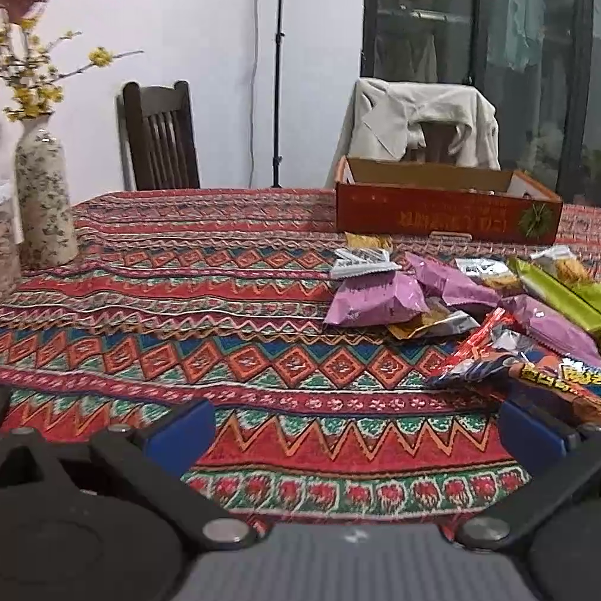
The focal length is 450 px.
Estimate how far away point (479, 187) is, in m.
0.797
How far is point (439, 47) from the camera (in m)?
1.980
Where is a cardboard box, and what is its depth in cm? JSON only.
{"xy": [379, 196], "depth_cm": 58.7}
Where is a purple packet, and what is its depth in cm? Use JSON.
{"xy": [376, 299], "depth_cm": 37.4}
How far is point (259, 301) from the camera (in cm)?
41.9
